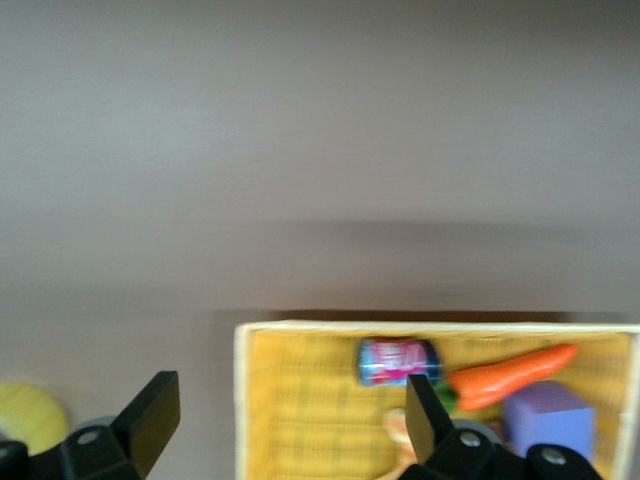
**Question:** Which half of the frame is the better place to drop a tool that must not touch the tape seen at (34, 419), right or left? Return JSON.
**Answer:** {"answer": "right"}

**Question:** To centre the tape seen at (34, 419) by trimming the frame, which side should I trim, left or right? Return JSON.
**Answer:** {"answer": "right"}

